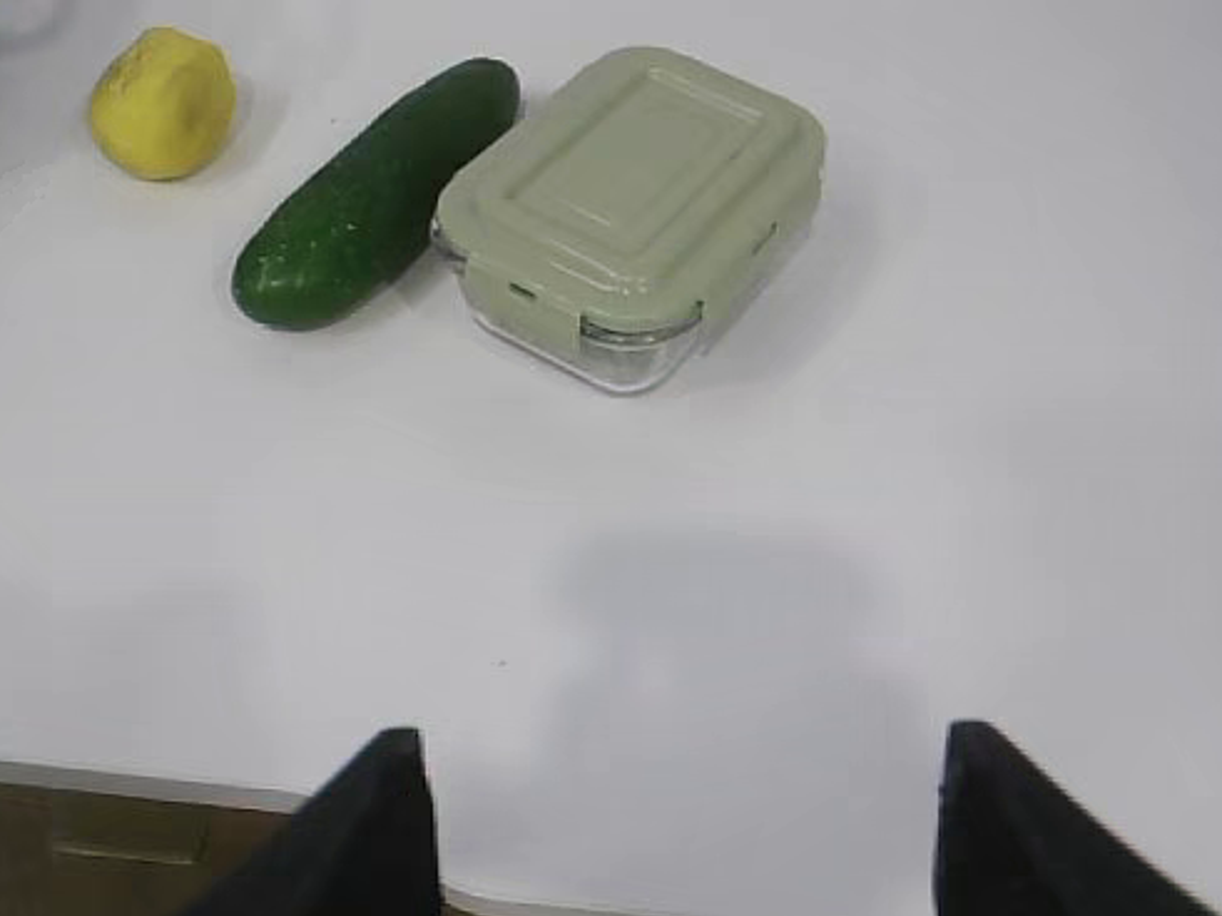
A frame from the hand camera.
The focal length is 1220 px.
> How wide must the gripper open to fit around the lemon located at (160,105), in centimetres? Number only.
6
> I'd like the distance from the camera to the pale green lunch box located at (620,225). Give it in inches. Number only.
16
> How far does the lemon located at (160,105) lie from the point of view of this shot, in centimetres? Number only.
47
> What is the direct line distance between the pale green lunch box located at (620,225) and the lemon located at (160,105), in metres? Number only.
0.19
